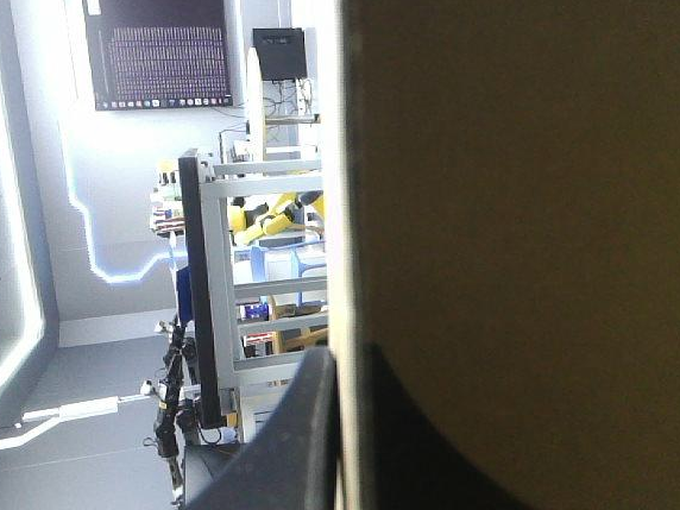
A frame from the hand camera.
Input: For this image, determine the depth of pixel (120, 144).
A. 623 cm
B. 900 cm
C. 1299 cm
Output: A. 623 cm
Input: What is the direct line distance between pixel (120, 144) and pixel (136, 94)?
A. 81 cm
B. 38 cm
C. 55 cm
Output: C. 55 cm
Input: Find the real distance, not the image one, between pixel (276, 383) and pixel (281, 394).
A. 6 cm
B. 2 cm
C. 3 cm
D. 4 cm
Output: D. 4 cm
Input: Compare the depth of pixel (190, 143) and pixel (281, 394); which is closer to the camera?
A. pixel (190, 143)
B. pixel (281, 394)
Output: B. pixel (281, 394)
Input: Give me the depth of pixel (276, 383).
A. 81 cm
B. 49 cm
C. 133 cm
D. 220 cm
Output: D. 220 cm
